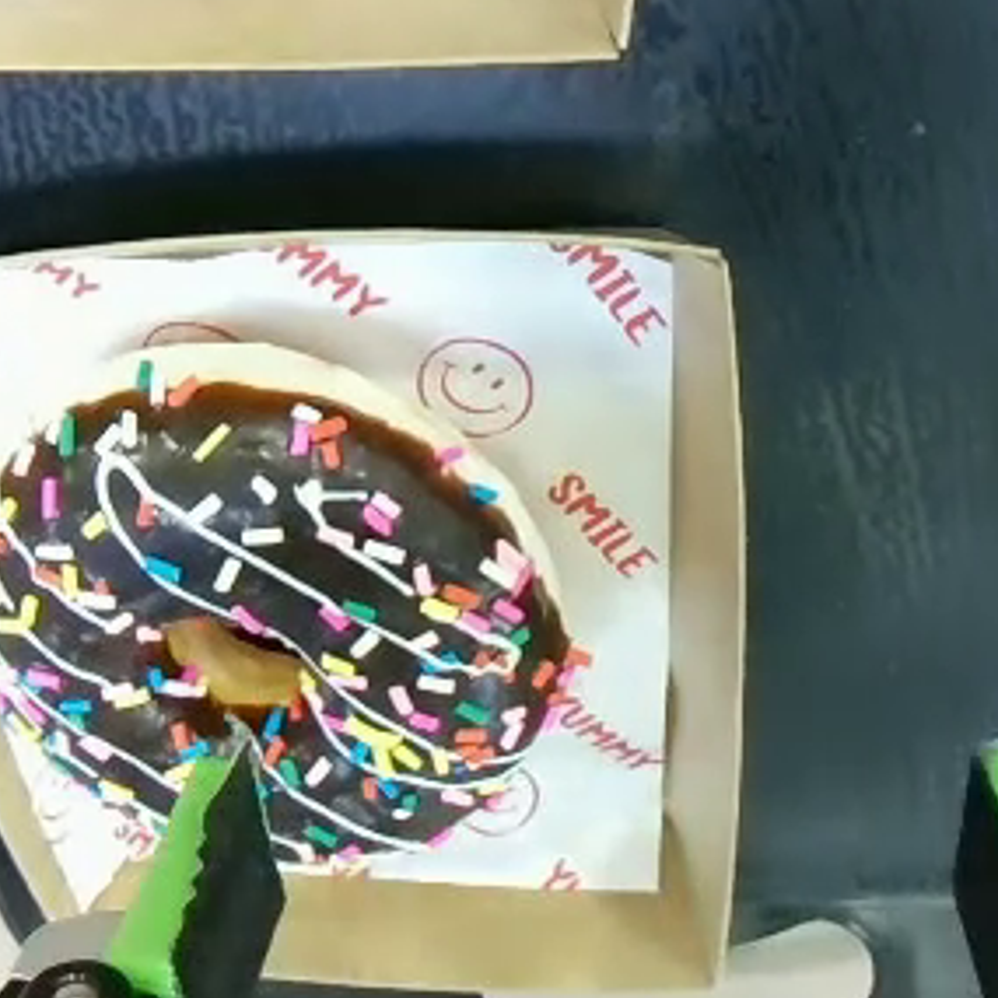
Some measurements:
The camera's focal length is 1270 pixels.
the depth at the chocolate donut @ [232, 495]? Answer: 167 millimeters
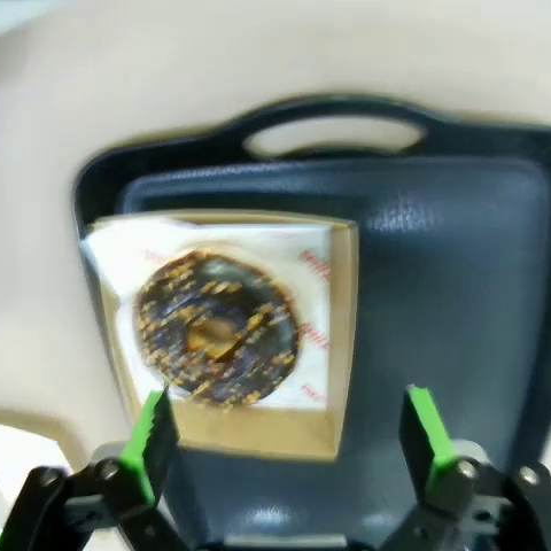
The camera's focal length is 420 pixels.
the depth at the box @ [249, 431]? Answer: 250 millimeters
